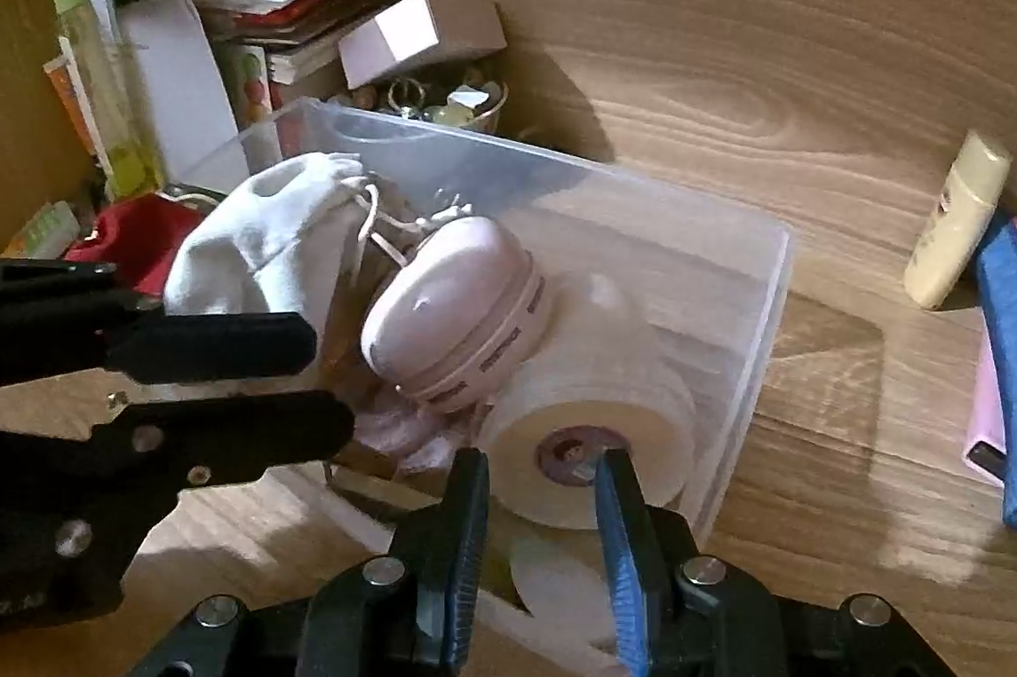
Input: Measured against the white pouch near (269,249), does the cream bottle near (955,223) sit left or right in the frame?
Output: right
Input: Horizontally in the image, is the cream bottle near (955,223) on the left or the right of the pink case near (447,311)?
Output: right
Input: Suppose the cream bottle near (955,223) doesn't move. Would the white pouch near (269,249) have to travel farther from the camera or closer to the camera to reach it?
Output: farther
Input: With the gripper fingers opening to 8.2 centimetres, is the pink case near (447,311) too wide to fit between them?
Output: nope
